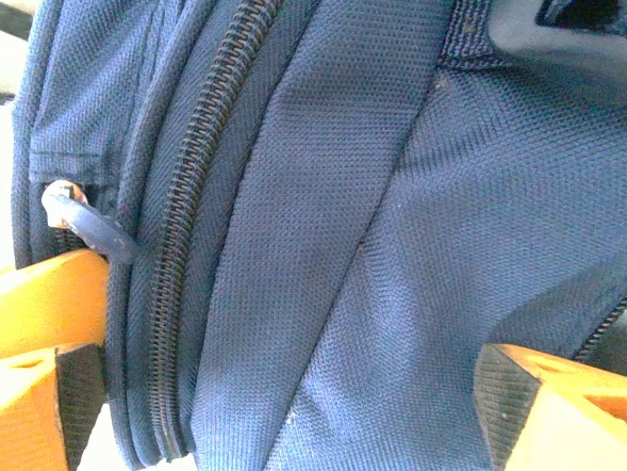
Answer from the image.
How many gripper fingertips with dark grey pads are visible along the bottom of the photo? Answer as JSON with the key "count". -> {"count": 2}
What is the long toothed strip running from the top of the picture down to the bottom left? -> A zipper
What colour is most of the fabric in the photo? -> Dark blue
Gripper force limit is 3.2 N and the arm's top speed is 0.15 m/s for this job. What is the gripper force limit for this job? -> 3.2 N
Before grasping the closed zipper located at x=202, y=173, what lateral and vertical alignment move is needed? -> 0.018 m to the left and 0.040 m up in the gripper frame.
